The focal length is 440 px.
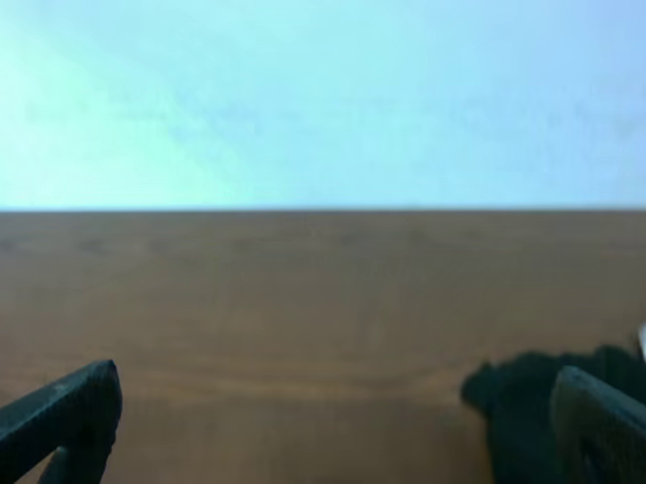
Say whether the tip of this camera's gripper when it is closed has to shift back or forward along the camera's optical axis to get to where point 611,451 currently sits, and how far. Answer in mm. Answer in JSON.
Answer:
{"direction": "back", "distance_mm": 20}

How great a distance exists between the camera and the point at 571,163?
0.590m

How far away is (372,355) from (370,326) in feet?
0.128

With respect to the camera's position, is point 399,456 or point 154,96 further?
point 154,96

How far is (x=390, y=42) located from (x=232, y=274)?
1.108ft

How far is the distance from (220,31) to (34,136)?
30.3 cm

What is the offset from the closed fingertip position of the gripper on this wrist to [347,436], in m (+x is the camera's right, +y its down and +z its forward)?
(0.015, 0.104, 0.214)

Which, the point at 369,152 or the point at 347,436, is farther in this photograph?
the point at 369,152

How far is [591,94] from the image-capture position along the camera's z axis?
0.548m

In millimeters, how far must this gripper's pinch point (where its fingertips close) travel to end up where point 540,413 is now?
243

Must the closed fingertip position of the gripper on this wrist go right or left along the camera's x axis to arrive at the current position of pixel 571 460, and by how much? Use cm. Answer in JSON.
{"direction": "right", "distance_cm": 4.8}

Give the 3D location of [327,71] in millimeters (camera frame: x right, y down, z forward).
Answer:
(6, -214, 546)

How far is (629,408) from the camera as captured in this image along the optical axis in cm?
7.2

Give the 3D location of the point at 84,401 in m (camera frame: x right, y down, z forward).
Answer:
(-0.045, 0.030, 0.084)

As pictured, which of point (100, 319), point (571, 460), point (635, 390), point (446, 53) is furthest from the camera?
point (446, 53)

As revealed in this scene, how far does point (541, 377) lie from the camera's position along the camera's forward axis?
0.981 feet

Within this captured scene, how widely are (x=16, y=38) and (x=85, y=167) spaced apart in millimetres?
172

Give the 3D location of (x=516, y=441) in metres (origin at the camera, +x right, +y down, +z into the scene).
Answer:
(0.123, 0.127, 0.272)

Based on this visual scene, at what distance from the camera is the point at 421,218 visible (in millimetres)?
605

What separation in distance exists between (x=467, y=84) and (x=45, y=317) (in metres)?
0.546

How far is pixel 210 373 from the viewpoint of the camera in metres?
0.367

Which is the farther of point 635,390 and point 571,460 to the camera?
point 635,390

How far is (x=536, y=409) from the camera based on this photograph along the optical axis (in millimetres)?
281

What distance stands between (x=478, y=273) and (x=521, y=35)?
0.297 metres

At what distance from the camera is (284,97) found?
1.848 ft

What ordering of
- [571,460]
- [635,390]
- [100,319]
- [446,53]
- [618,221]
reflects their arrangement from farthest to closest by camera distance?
[618,221] → [446,53] → [100,319] → [635,390] → [571,460]

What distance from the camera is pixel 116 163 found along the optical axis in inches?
24.33
